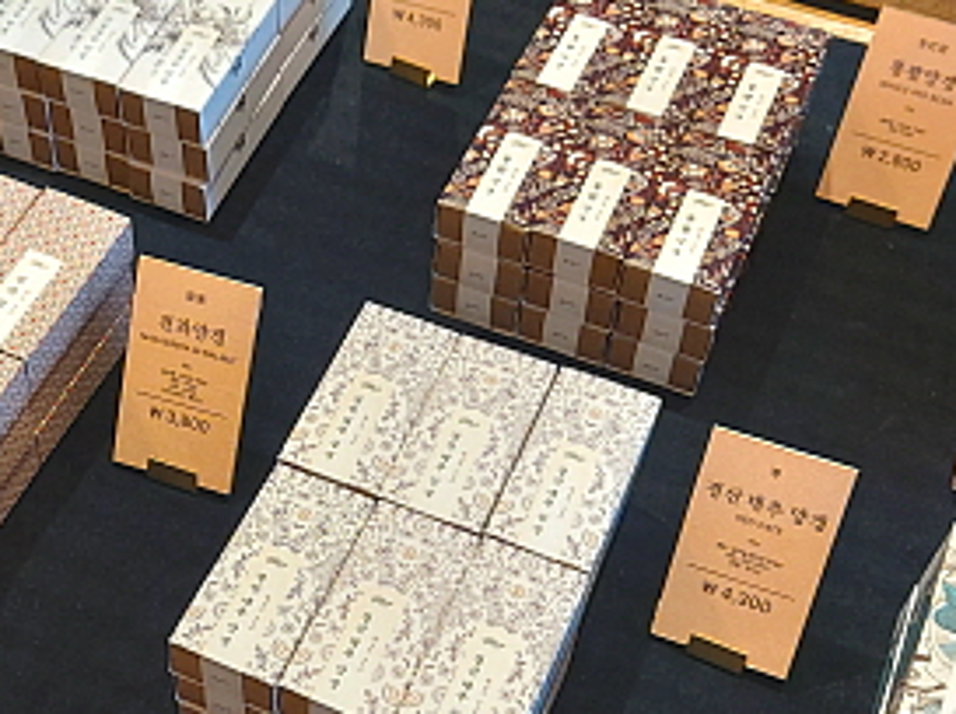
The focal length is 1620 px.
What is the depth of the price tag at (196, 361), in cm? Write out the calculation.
Edge pixels: (202, 270), (169, 479)
Actual span ~ 8.6 cm
Apparent span = sqrt((202 - 169)**2 + (479 - 270)**2) = 212 px
Distance = focal length * actual span / apparent span = 1620 * 8.6 / 212 = 65.7 cm
